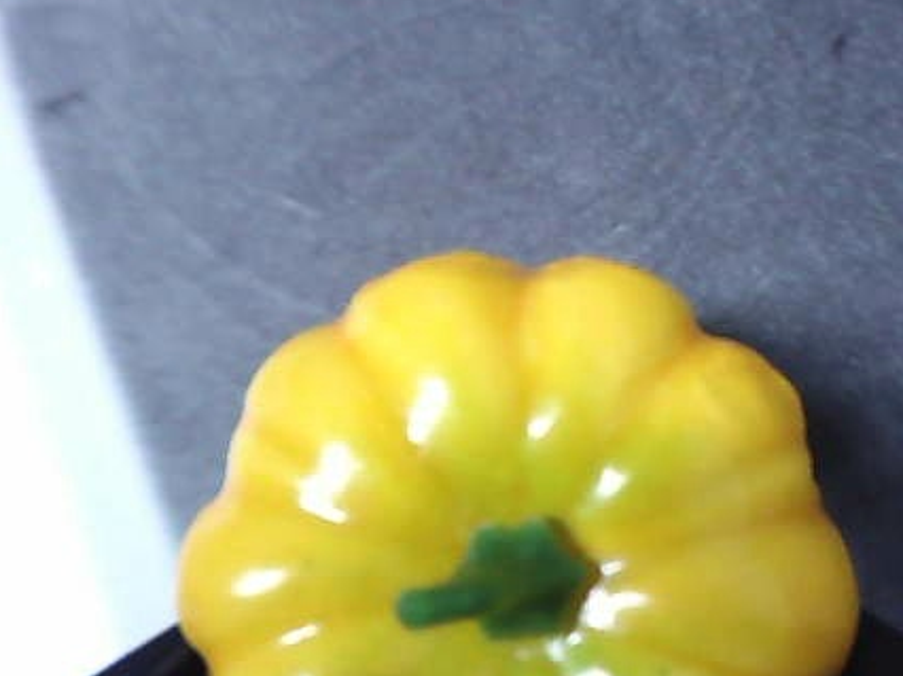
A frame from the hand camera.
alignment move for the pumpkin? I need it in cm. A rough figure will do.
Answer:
left by 0 cm, then up by 2 cm
